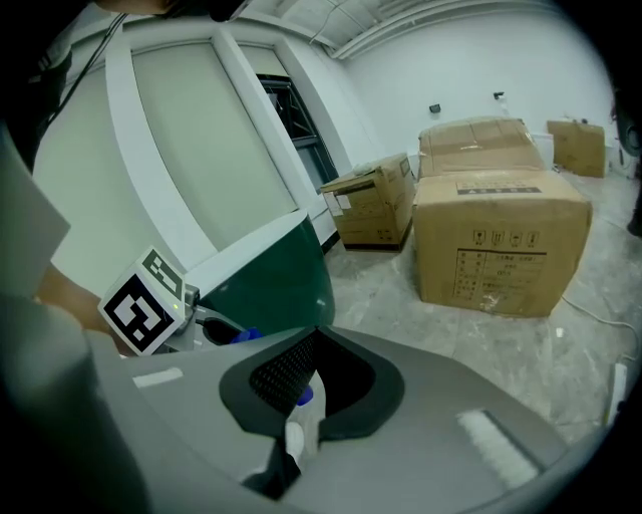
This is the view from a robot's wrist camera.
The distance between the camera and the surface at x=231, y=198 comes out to 92.5 cm.
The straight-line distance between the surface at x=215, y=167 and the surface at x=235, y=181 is 17.0 cm.
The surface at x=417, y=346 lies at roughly 43.5 cm from the camera.
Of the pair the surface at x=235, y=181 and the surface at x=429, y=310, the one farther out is the surface at x=235, y=181.
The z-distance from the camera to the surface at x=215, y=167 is 82.2 cm.
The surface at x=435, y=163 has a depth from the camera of 48.8 cm.
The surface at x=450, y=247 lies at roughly 36.0 cm from the camera.
